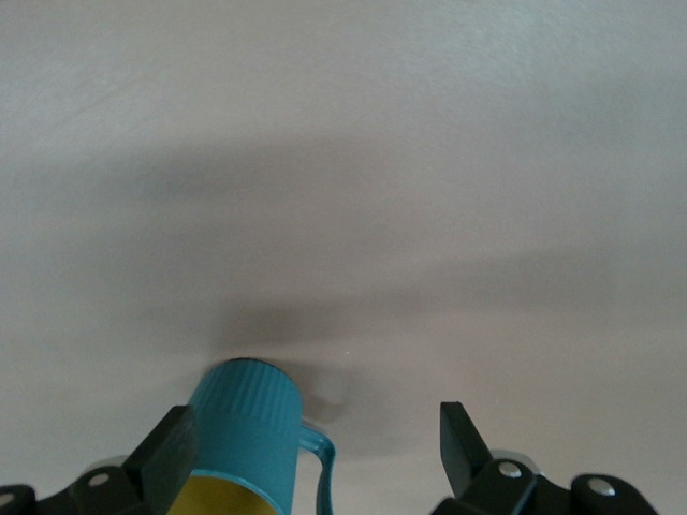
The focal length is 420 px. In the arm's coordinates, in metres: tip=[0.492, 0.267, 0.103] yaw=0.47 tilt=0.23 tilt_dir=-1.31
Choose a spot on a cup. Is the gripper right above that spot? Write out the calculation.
Cup: pixel (247, 402)
Going straight down, the gripper lands at: (334, 301)
Offset right in the image ≈ -0.045 m
Offset up in the image ≈ -0.039 m
Image right, in the arm's axes = (cos(yaw), sin(yaw)) = (cos(0.47), sin(0.47)) = (0.892, 0.453)
Image up, in the arm's axes = (-sin(yaw), cos(yaw)) = (-0.453, 0.892)
Move = offset right · image right + offset up · image up = -0.045 · (0.892, 0.453) + (-0.039) · (-0.453, 0.892) = (-0.022, -0.055) m
New position = tip + move = (0.492, 0.267) + (-0.022, -0.055) = (0.470, 0.212) m
Length of the move = √((-0.022)² + (-0.055)²) = 0.059 m
Lined up (within 0.02 m)? 0.059 ≥ 0.02, so no
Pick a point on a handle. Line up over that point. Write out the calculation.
Handle: pixel (313, 440)
Going straight down, the gripper lands at: (334, 301)
Offset right in the image ≈ -0.015 m
Offset up in the image ≈ -0.099 m
Image right, in the arm's axes = (cos(yaw), sin(yaw)) = (cos(0.47), sin(0.47)) = (0.892, 0.453)
Image up, in the arm's axes = (-sin(yaw), cos(yaw)) = (-0.453, 0.892)
Move = offset right · image right + offset up · image up = -0.015 · (0.892, 0.453) + (-0.099) · (-0.453, 0.892) = (0.031, -0.095) m
New position = tip + move = (0.492, 0.267) + (0.031, -0.095) = (0.523, 0.172) m
Length of the move = √(0.031² + (-0.095)²) = 0.100 m
Lined up to begin with (within 0.02 m)? 0.100 ≥ 0.02, so no
